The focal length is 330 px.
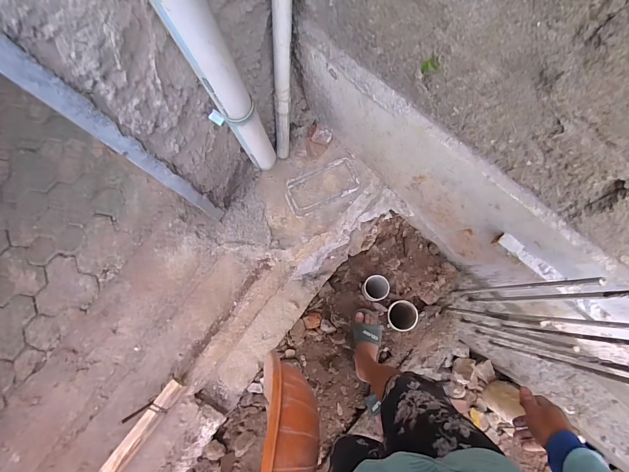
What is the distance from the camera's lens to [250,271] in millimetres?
1124

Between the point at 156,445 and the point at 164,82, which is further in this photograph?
the point at 156,445

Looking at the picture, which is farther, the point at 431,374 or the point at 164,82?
the point at 431,374

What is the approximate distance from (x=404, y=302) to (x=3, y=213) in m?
1.498

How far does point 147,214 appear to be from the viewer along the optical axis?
117.4 centimetres

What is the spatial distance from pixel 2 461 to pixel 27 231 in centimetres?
73.3

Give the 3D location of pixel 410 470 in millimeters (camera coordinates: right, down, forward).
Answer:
(138, 335, 442)

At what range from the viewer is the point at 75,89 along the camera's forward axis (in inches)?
20.34

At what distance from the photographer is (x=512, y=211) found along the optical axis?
73.1cm

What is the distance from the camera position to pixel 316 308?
4.253ft

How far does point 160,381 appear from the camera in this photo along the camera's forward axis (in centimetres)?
107.9

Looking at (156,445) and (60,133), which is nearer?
(156,445)

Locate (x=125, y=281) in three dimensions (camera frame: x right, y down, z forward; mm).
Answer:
(-607, 149, 1102)

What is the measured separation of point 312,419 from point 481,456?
311mm

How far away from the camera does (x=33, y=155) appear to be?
49.70 inches

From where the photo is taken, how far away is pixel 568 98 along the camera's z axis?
46.4cm

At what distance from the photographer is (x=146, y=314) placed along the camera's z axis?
1093 mm

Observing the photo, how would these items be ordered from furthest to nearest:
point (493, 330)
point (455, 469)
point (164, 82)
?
1. point (493, 330)
2. point (164, 82)
3. point (455, 469)

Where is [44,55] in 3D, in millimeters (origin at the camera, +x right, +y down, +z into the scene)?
(-350, -234, 466)

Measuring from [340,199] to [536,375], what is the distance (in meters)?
1.028

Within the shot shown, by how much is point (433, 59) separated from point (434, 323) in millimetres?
962

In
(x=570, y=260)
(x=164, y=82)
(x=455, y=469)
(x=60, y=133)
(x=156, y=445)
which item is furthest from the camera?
(x=60, y=133)

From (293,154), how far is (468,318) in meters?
0.907
